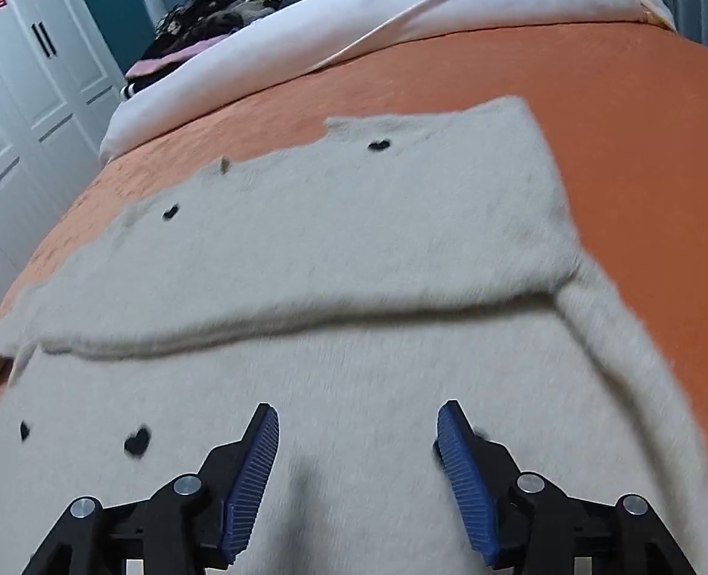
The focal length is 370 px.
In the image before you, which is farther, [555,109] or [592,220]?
[555,109]

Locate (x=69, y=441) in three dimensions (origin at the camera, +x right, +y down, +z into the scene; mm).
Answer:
(-185, 94, 172)

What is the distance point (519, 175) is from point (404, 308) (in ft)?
0.385

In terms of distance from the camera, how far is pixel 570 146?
0.241 metres

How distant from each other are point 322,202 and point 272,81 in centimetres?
61.3

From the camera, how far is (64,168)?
122.8cm

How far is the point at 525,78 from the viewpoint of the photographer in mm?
368

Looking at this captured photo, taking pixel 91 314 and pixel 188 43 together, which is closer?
pixel 91 314

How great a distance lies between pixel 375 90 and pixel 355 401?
1.448 ft

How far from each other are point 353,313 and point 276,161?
0.219m

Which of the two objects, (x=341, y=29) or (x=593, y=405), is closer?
(x=593, y=405)

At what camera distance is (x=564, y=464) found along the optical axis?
9.7cm

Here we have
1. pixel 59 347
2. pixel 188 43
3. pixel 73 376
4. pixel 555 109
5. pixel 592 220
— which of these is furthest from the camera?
pixel 188 43

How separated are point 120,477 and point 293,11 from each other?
88.0 cm

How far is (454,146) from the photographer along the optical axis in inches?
9.82

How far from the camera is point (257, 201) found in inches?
11.24

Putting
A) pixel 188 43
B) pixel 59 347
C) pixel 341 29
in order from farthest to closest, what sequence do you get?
pixel 188 43, pixel 341 29, pixel 59 347

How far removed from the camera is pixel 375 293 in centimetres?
17.4

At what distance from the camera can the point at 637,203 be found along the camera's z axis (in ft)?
0.593

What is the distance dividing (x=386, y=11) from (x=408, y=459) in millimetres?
837

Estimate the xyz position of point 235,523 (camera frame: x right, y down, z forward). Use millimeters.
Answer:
(-26, 51, 66)

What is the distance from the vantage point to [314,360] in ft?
0.525

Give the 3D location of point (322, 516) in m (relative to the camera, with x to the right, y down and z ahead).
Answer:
(-0.011, 0.078, 0.110)
